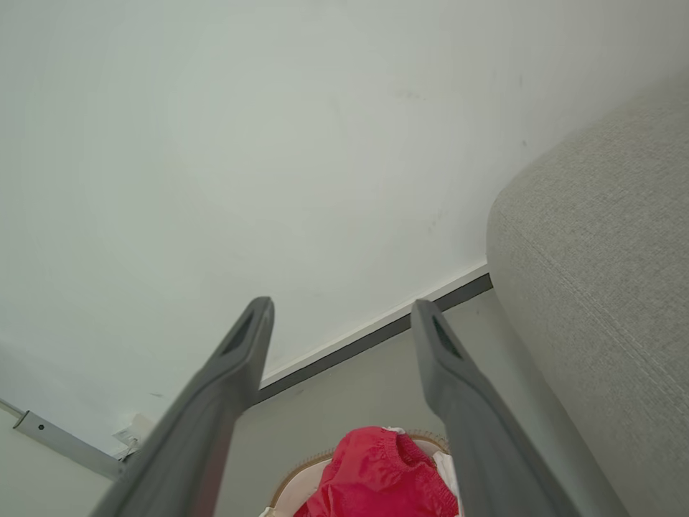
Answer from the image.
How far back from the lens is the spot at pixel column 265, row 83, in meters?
0.571 m
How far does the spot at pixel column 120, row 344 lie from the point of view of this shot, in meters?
0.834 m
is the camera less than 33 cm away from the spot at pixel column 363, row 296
no
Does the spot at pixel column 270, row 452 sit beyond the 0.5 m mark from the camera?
yes
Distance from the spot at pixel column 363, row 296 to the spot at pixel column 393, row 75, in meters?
0.434 m
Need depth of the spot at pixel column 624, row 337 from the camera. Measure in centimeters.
21.7 cm
